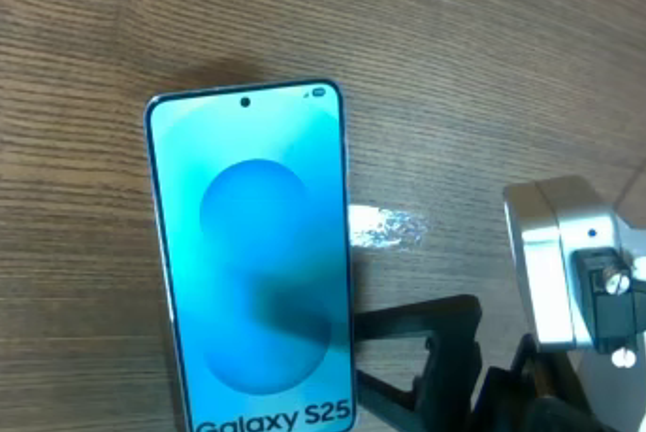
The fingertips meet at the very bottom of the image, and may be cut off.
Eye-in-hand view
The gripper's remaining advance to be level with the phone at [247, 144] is 4.7 inches.
